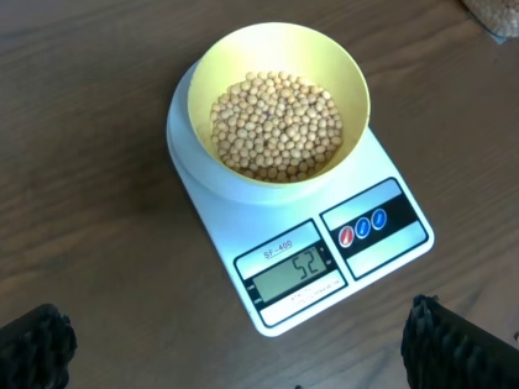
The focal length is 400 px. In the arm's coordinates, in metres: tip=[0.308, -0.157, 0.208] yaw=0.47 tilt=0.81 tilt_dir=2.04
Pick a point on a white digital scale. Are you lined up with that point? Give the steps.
White digital scale: pixel (312, 240)
Where the gripper would land, going straight down: (236, 332)
Gap right in the picture ~ 0.055 m
Gap up in the picture ~ 0.065 m
Picture right, in the arm's axes = (cos(yaw), sin(yaw)) = (cos(0.47), sin(0.47)) = (0.892, 0.453)
Picture up, in the arm's axes = (-sin(yaw), cos(yaw)) = (-0.453, 0.892)
Move = gap right * picture right + gap up * picture up = 0.055 * (0.892, 0.453) + 0.065 * (-0.453, 0.892) = (0.020, 0.083) m
Target = tip + move = (0.308, -0.157) + (0.020, 0.083) = (0.328, -0.074) m
Distance to move = sqrt(0.020**2 + 0.083**2) = 0.085 m
Lined up (within 0.02 m)? 0.085 >= 0.02, so no
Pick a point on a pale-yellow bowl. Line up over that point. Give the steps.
Pale-yellow bowl: pixel (270, 47)
Where the gripper would land, going straight down: (236, 332)
Gap right in the picture ~ 0.022 m
Gap up in the picture ~ 0.196 m
Picture right, in the arm's axes = (cos(yaw), sin(yaw)) = (cos(0.47), sin(0.47)) = (0.892, 0.453)
Picture up, in the arm's axes = (-sin(yaw), cos(yaw)) = (-0.453, 0.892)
Move = gap right * picture right + gap up * picture up = 0.022 * (0.892, 0.453) + 0.196 * (-0.453, 0.892) = (-0.069, 0.185) m
Target = tip + move = (0.308, -0.157) + (-0.069, 0.185) = (0.239, 0.028) m
Distance to move = sqrt((-0.069)**2 + 0.185**2) = 0.197 m
Already lined up (within 0.02 m)? 0.197 >= 0.02, so no
